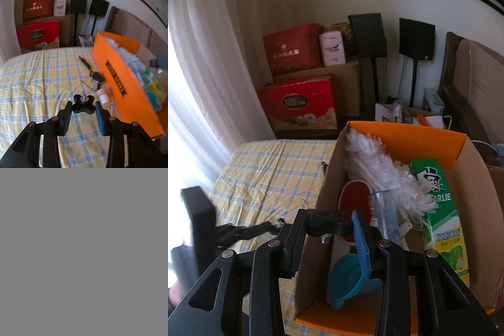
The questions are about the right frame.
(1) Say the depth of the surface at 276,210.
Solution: About 26.2 cm.
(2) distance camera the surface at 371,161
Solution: About 22.3 cm.
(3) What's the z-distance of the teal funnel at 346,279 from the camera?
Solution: About 15.6 cm.
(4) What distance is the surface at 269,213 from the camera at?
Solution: About 25.8 cm.
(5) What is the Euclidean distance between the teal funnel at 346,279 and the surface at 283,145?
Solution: About 31.9 cm.
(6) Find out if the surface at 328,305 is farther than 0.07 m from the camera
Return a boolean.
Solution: True
